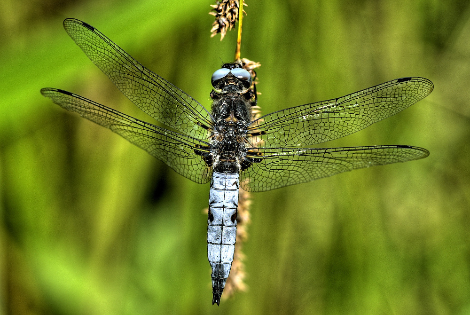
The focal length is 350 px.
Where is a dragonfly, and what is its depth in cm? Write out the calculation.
Position in the image: (238, 134)
Edge pixels: (41, 91), (424, 156)
Apparent span = √((424 - 41)² + (156 - 91)²) = 388 px
Physical span ≈ 7.0 cm
Depth = focal length · physical span / apparent span = 350 · 7.0 / 388 = 6.3 cm
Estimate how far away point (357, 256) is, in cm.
7.2
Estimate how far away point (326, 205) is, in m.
0.076
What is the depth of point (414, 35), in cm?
7.7
